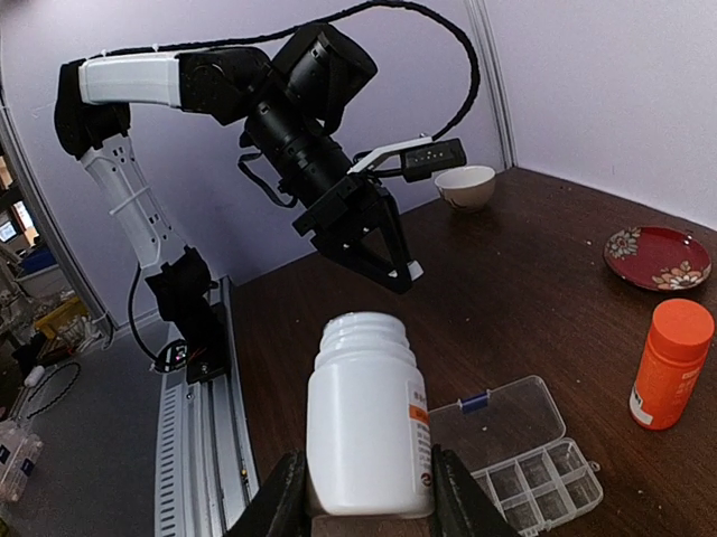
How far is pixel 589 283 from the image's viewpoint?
0.426 meters

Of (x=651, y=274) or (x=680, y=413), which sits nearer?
(x=680, y=413)

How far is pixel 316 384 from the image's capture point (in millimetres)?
94

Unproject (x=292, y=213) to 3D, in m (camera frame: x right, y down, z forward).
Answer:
(-0.144, -0.107, 0.755)

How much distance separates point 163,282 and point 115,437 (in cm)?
23.3

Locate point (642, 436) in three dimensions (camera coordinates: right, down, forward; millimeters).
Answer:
(236, 145, 239)

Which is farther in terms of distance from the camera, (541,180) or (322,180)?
(541,180)

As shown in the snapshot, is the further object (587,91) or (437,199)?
(437,199)

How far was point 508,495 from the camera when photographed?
0.805 feet

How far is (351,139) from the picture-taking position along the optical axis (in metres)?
0.741

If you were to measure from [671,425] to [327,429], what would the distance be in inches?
12.79

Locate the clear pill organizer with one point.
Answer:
(522, 448)

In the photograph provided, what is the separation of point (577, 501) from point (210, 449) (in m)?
0.368

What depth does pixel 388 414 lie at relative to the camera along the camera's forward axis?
8.4 cm

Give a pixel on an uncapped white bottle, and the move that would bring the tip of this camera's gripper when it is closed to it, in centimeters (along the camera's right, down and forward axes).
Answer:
[366,431], offset (-0.1, -1.7, -1.2)

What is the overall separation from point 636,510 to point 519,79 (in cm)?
82.0

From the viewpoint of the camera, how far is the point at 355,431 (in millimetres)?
80

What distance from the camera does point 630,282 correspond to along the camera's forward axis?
1.283 feet

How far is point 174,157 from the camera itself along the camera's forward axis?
631 millimetres
